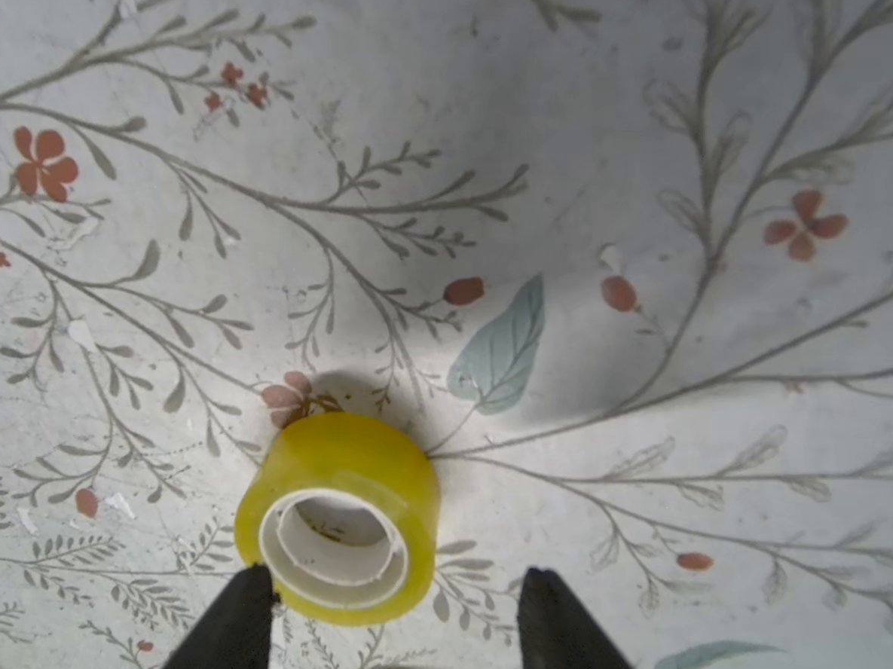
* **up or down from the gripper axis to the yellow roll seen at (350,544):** down
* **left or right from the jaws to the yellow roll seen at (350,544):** left
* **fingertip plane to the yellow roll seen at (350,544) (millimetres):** 38
